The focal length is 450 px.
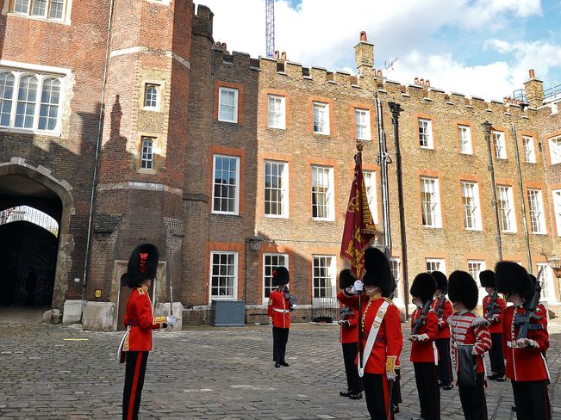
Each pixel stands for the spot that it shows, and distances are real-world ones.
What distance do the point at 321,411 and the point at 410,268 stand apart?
17969 millimetres

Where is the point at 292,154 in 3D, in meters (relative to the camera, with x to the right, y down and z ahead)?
(0.51, -2.76, 22.52)

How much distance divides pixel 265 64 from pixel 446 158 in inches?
454

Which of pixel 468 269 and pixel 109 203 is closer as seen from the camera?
pixel 109 203

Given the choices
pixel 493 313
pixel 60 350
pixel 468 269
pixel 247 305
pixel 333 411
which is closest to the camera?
pixel 333 411

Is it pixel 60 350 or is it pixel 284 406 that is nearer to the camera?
pixel 284 406

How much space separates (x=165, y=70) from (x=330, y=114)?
368 inches

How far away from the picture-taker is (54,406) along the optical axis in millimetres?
5992

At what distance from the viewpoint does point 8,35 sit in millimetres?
18039

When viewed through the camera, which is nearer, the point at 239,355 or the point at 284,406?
the point at 284,406

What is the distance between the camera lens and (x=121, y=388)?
732cm

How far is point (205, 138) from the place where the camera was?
20.7 meters

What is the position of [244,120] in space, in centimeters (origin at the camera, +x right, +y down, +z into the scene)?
(-184, -433, 2187)

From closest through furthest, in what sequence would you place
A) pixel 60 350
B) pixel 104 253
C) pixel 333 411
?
pixel 333 411
pixel 60 350
pixel 104 253

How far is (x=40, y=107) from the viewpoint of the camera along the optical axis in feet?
58.9

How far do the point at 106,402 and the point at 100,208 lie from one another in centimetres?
1187

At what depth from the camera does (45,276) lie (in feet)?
86.3

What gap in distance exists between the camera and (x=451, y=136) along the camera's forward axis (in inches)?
1057

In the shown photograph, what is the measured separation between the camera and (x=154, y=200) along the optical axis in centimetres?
1715

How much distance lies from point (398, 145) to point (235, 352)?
16550 millimetres

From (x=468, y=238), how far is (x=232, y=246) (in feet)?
44.6

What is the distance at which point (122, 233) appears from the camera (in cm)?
1652

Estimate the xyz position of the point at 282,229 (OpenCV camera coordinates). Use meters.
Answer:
(0.00, 0.91, 21.52)
